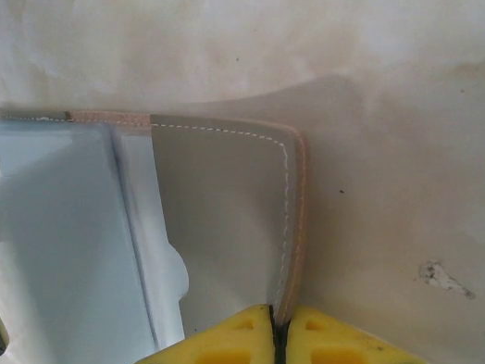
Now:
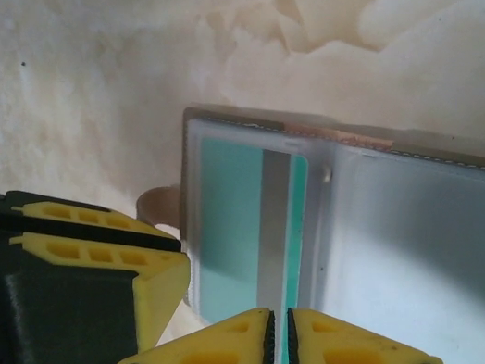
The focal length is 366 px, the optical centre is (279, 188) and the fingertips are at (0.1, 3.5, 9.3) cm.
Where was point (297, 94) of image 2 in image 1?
[92, 44]
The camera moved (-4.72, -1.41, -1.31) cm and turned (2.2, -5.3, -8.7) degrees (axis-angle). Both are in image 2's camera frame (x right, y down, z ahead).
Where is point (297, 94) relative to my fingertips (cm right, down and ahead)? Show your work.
Same point in image 1: (92, 44)
Lens distortion: small
With the camera's turn undone = (92, 44) rotated by (-2.2, 5.3, 8.7) degrees = (156, 43)
Parallax in x = 156 − 297 = -141 px
Pixels from centre = 156 − 279 = -123 px
Depth = (focal length × move right − pixels from centre × move ahead) ÷ parallax = (366 × (-4.72) − (-123) × (-1.31)) ÷ (-141) = (-1727.52 − 161.13) ÷ (-141) = -1888.65 ÷ (-141) = 13.4 cm
Right of the camera = (x − centre x) × depth ÷ focal length = (297 − 279) × 13.4 ÷ 366 = 0.7 cm
Down from the camera = (y − centre y) × depth ÷ focal length = (94 − 188) × 13.4 ÷ 366 = -3.4 cm
From the fingertips = (right, down, depth) − fingertips = (0.7, -3.4, 13.4) − (0.1, 3.5, 9.3) = (0.6, -6.9, 4.1) cm
Would the fingertips close on that exact spot? no
